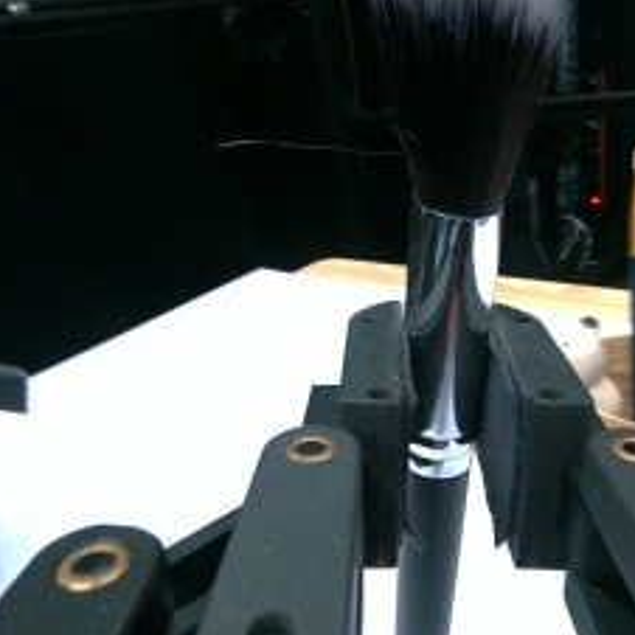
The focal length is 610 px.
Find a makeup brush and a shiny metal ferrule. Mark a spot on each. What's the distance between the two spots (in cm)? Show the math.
Makeup brush: at (467, 43), depth ≈ 6.8 cm
Shiny metal ferrule: at (450, 240), depth ≈ 8.6 cm
Difference in the image plane ≈ 1.9 cm
Depth difference = 8.6 − 6.8 = 1.8 cm
Total distance = √(difference in the image plane² + depth difference²) = √(1.9² + 1.8²) = 2.6 cm
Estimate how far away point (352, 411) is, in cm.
7.7
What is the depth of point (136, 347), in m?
0.552
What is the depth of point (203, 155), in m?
1.369
